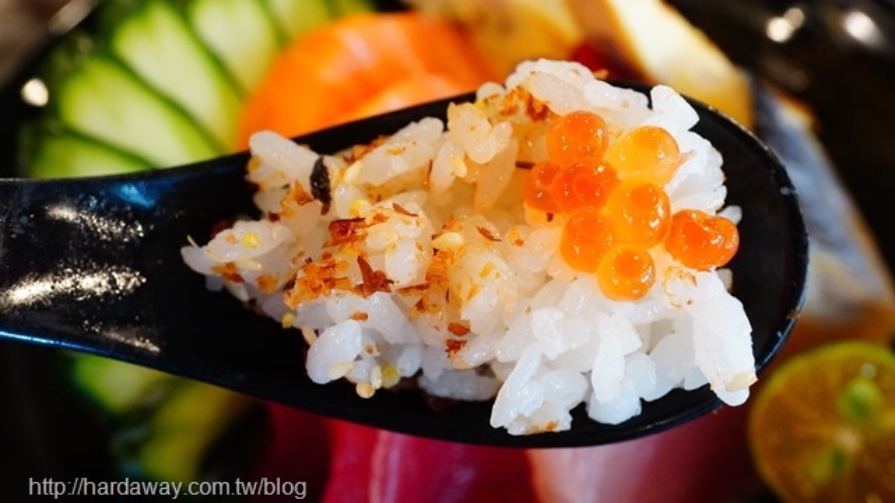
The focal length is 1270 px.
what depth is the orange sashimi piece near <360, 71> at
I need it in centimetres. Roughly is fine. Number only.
21

